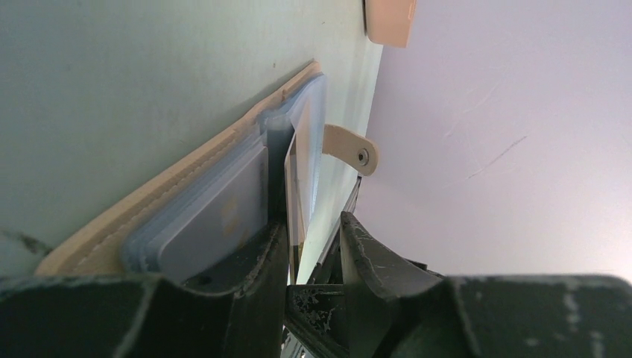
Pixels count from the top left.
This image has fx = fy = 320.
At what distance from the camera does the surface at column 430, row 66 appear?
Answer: 0.636 meters
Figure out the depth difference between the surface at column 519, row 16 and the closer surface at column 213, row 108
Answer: 0.489 meters
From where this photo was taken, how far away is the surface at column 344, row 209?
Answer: 0.557 meters
